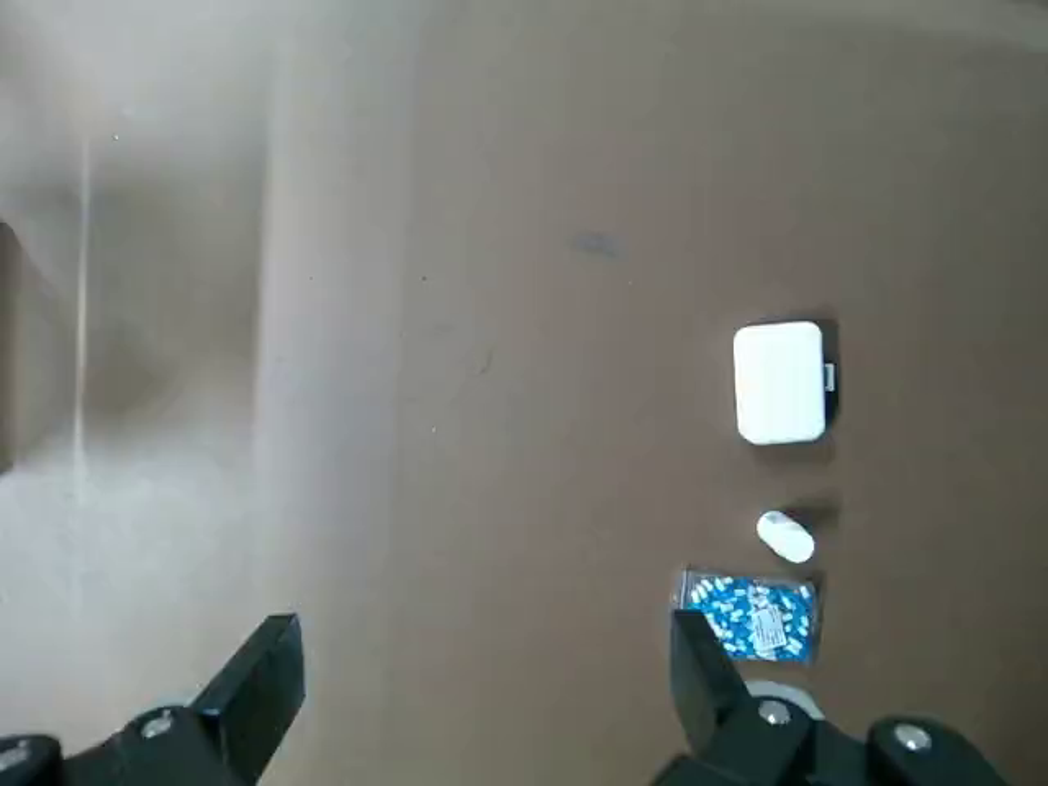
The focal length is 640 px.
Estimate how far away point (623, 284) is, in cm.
59.1
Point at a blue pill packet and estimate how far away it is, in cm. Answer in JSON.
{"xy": [762, 618], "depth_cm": 62.0}
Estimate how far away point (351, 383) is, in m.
0.595
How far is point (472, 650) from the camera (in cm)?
62.8
